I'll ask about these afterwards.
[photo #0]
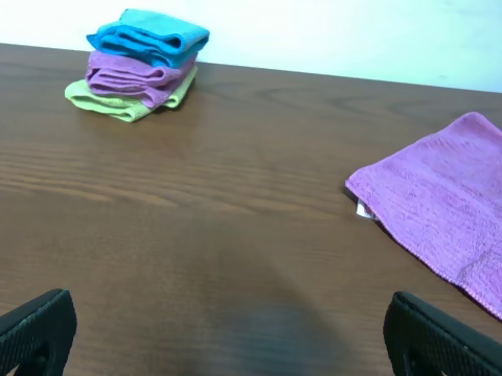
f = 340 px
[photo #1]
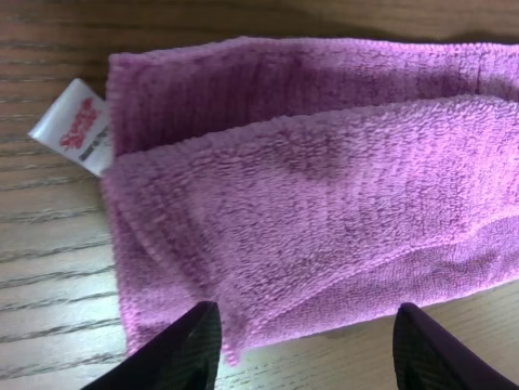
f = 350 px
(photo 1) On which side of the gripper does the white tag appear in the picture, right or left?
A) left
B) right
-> A
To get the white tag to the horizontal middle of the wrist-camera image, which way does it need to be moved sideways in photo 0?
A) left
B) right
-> A
